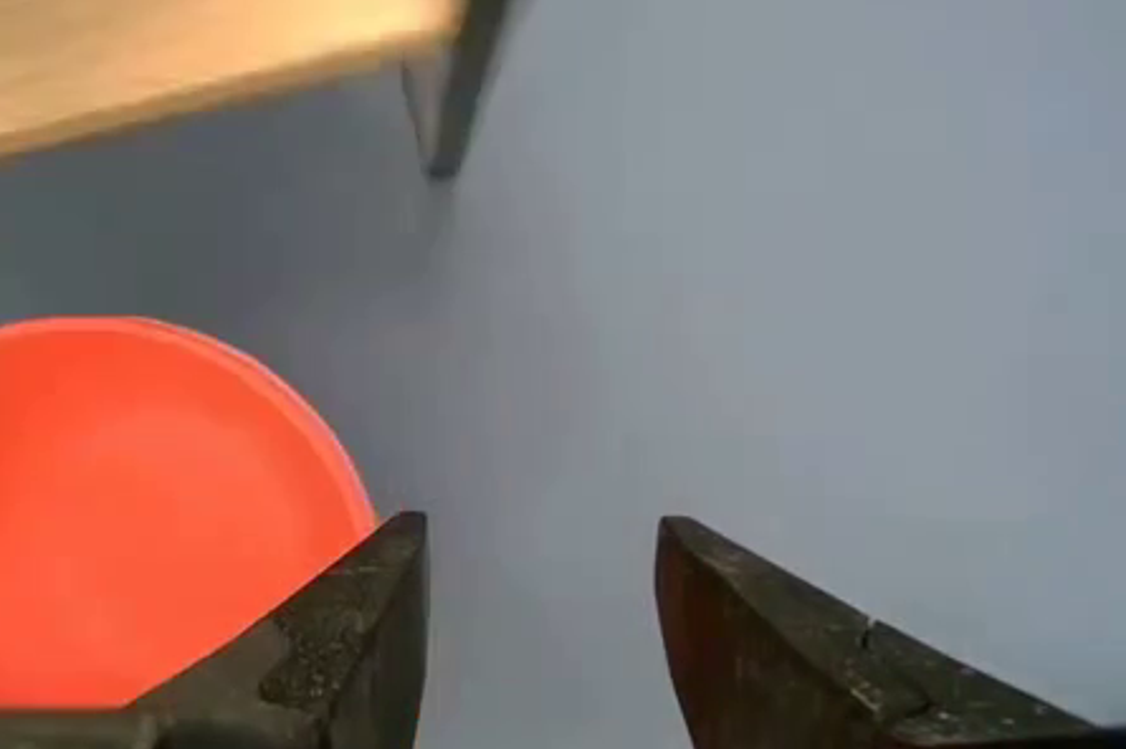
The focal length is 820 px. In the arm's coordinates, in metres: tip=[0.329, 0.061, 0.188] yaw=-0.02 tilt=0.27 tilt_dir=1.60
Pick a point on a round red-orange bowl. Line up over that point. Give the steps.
Round red-orange bowl: at (87, 492)
Going straight down, the gripper lands at: (500, 410)
Gap right in the picture ≈ -0.148 m
Gap up in the picture ≈ -0.028 m
Picture right, in the arm's axes = (cos(yaw), sin(yaw)) = (cos(-0.02), sin(-0.02)) = (1.000, -0.020)
Picture up, in the arm's axes = (-sin(yaw), cos(yaw)) = (0.020, 1.000)
Move = gap right × picture right + gap up × picture up = -0.148 × (1.000, -0.020) + (-0.028) × (0.020, 1.000) = (-0.149, -0.025) m
Target = tip + move = (0.329, 0.061) + (-0.149, -0.025) = (0.180, 0.036) m
Length of the move = √((-0.149)² + (-0.025)²) = 0.151 m
Lined up already (within 0.02 m)? 0.151 ≥ 0.02, so no
